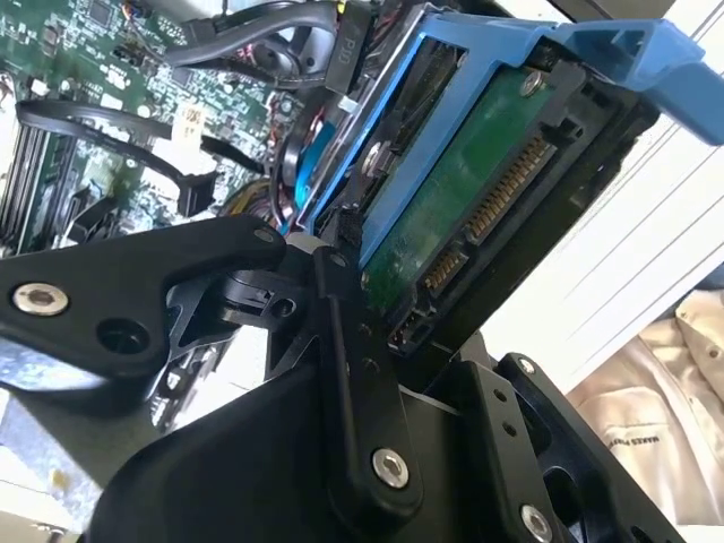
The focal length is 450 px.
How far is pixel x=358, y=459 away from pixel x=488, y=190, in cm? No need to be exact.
I get 6 centimeters.
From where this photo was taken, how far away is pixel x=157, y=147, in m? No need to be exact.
It's about 0.33 meters away.
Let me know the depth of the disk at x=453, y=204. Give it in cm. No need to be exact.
10 centimeters, roughly.
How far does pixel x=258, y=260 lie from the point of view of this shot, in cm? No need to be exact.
Roughly 10 centimeters.
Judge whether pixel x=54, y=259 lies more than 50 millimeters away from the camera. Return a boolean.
True
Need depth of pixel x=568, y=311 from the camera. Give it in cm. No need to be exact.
Roughly 44 centimeters from the viewpoint.
